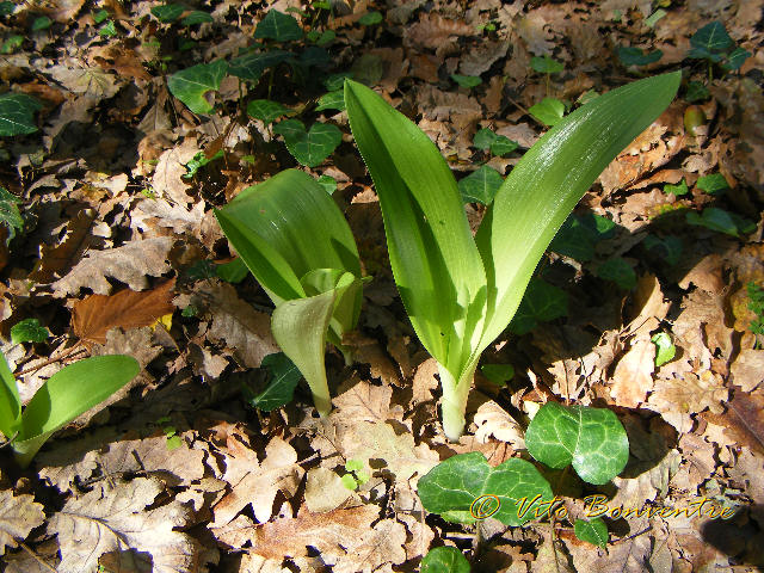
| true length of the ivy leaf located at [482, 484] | 2.4 inches |
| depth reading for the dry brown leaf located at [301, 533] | 12.9 inches |
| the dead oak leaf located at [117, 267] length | 3.1 inches |
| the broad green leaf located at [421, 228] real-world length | 5.4 inches |
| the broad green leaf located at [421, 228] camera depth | 11.9 inches |
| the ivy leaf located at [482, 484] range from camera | 11.9 inches |
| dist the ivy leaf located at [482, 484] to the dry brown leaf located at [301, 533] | 3.7 inches |
